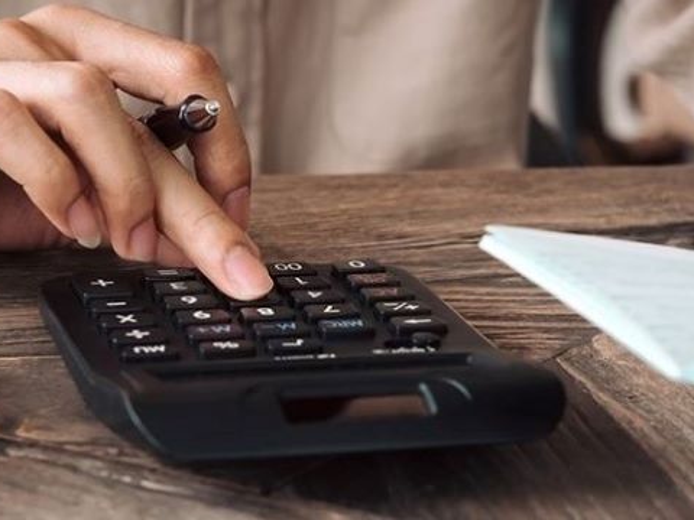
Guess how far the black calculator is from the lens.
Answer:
That's 65.2 cm.
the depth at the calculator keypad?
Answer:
Approximately 69.1 cm.
